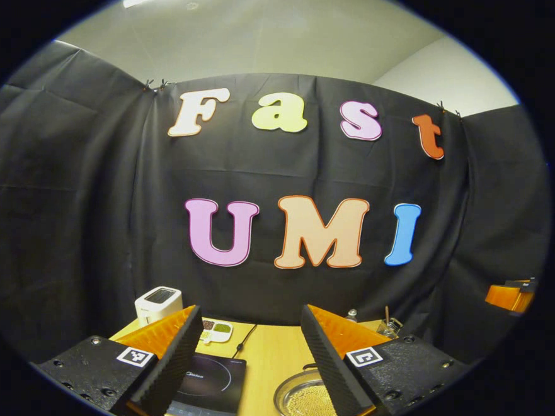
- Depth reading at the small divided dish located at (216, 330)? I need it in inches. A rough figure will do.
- Estimated at 24 in.
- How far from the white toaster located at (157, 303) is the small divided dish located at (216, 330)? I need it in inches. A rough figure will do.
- It's about 10 in.
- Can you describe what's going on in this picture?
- A fisheye view looks past two gripper fingers with orange inner surfaces toward a light wooden table. On the table are a black cooktop, a white appliance, a small white divided dish and a round metal container with grainy contents. Behind it hangs a black curtain decorated with big colourful letters.
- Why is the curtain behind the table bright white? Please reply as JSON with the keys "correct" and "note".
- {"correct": false, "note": "The curtain behind the table is black, not white."}
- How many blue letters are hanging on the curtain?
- There is one blue letter on the curtain.
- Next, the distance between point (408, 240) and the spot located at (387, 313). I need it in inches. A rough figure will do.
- That's roughly 13 in.
